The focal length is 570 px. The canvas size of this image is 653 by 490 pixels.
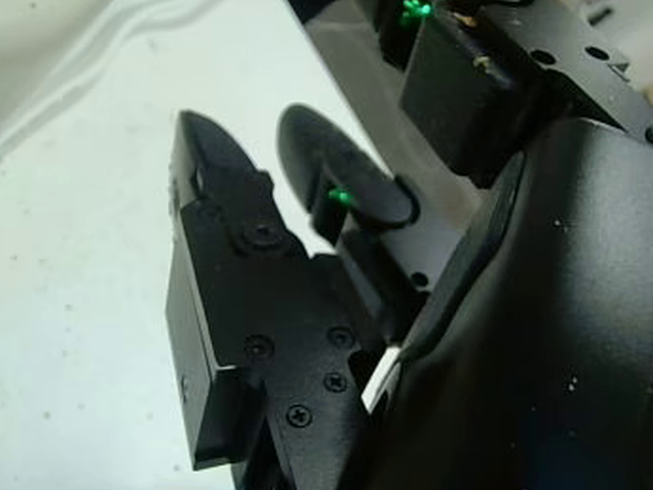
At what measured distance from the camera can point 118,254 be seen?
277mm

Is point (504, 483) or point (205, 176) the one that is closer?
point (504, 483)

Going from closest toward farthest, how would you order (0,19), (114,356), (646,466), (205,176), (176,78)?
(646,466) < (0,19) < (205,176) < (114,356) < (176,78)

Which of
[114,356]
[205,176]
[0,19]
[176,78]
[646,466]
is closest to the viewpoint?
[646,466]

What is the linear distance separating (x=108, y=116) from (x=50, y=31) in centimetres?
22.8

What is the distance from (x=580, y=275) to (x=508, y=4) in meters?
0.059

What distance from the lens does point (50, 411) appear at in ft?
0.744

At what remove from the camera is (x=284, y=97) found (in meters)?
0.444

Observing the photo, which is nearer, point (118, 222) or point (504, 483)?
point (504, 483)

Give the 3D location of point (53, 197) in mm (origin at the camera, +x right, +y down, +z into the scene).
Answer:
(-120, -21, 264)

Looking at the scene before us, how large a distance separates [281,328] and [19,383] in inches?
7.04

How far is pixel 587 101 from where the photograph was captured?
87mm

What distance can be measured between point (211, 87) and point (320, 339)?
0.324 meters

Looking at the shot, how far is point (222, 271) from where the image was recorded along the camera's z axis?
91 millimetres

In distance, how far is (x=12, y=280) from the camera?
0.775ft

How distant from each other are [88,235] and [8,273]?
40 millimetres

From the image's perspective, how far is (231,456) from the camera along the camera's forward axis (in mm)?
87

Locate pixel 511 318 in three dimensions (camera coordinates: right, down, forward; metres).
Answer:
(0.020, 0.008, 0.061)

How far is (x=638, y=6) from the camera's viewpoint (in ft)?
9.231

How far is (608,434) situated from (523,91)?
0.057 meters

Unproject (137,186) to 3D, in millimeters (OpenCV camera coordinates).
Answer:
(-96, -30, 302)

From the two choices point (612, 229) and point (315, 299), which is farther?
point (315, 299)

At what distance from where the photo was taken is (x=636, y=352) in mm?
60
